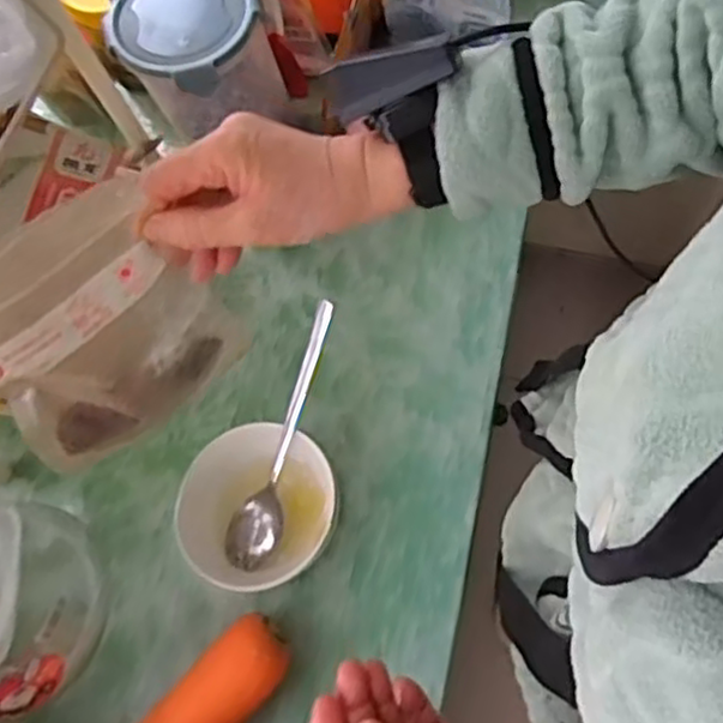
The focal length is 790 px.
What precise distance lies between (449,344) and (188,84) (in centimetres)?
28.3

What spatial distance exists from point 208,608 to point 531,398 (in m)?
0.281

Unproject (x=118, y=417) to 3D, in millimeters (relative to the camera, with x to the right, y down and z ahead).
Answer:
(-138, 26, 522)

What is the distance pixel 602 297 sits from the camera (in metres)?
1.427

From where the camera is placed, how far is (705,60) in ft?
1.086

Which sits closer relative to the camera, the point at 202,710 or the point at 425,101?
the point at 425,101

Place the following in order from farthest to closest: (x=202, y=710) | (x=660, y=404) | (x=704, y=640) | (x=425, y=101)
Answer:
(x=202, y=710), (x=425, y=101), (x=660, y=404), (x=704, y=640)

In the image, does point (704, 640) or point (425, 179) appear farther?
point (425, 179)

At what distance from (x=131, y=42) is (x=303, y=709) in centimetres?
46.8

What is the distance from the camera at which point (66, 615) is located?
563 mm

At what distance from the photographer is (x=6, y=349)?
0.435 m

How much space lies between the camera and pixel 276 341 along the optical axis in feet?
2.180

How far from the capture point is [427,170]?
16.03 inches

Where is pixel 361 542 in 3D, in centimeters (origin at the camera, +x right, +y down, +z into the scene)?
(0.8, 12.4, 62.0)

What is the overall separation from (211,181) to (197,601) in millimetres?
350

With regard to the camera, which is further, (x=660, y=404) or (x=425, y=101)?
(x=425, y=101)

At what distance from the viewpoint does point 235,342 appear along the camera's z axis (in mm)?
550

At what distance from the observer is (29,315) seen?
0.430m

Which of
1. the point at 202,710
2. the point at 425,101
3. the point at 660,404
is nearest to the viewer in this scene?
the point at 660,404

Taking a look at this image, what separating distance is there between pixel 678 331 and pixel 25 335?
12.92 inches

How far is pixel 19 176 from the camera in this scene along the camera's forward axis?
2.151 feet

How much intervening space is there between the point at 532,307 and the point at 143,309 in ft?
3.525

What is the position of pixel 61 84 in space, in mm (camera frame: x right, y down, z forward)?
(-249, -245, 698)
